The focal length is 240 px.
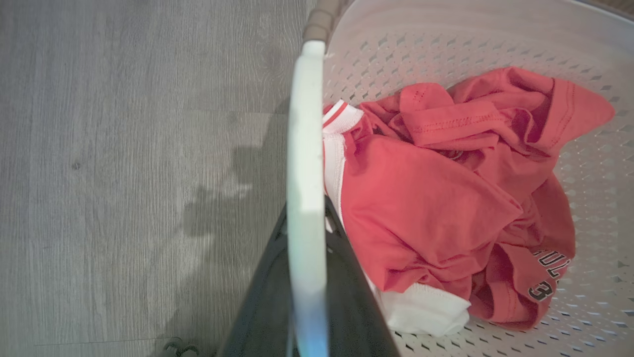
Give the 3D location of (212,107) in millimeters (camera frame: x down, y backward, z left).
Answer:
(-89, -339, 145)

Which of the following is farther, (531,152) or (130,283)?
(130,283)

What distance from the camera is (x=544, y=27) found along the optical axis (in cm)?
13.9

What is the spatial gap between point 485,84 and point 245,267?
34.2 cm

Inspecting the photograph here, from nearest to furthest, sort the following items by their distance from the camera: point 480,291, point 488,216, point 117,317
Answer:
point 488,216 → point 480,291 → point 117,317

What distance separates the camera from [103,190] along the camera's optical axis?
309mm

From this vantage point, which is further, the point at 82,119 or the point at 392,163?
the point at 82,119

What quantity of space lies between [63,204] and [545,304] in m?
0.521

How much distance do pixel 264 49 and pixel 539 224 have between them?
383 millimetres

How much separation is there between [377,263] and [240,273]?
0.798 ft

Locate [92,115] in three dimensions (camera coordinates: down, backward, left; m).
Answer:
(-0.073, -0.310, 0.295)

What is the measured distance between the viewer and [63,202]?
0.983ft

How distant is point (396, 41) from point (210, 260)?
0.335 metres

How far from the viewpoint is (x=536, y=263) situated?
0.190 meters

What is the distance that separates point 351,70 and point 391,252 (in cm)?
12.2

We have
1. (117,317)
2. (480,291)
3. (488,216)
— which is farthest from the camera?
(117,317)

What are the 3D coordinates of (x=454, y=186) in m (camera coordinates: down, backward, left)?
(0.011, -0.168, -0.096)

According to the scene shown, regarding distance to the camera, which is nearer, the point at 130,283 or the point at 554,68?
the point at 554,68

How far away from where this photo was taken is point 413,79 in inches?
7.05

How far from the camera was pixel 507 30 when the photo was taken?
14.4 cm

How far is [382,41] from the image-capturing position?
141 millimetres

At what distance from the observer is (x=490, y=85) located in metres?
0.176

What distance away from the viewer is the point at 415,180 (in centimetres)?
16.9
